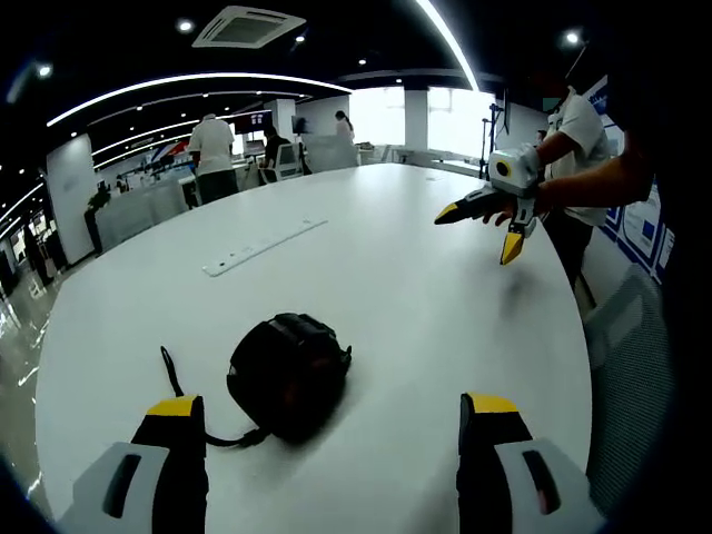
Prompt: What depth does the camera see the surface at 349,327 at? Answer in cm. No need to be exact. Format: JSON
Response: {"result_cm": 26}

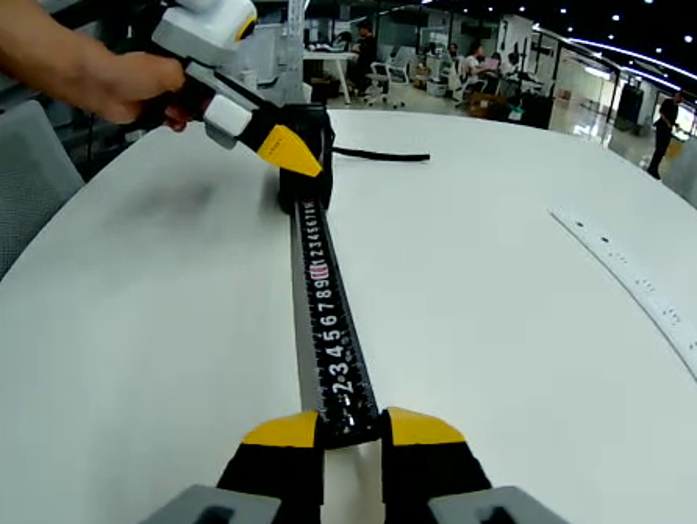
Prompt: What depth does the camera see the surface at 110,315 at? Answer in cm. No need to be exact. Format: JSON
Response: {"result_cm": 18}

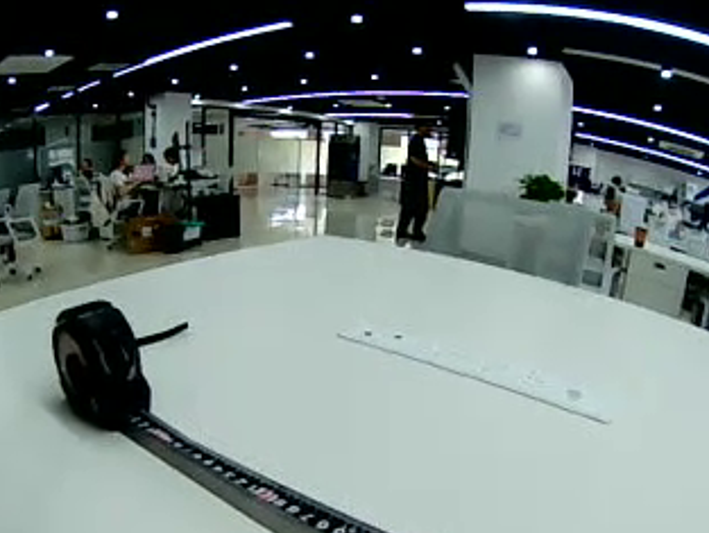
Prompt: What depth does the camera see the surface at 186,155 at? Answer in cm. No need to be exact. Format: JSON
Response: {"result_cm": 561}

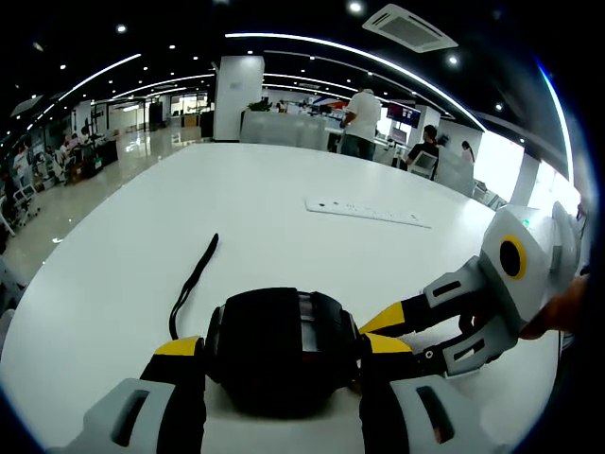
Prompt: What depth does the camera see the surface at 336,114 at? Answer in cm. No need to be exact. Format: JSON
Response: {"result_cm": 425}

